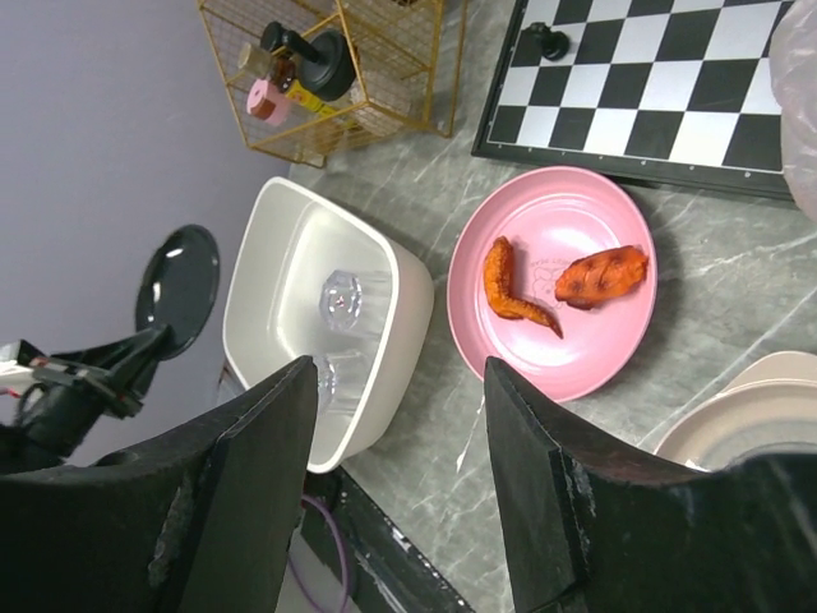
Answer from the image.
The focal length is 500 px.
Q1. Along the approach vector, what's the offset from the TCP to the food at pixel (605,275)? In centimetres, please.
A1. ~18.1 cm

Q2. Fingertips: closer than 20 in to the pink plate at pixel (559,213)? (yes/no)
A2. yes

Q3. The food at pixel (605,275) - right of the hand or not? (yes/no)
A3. yes

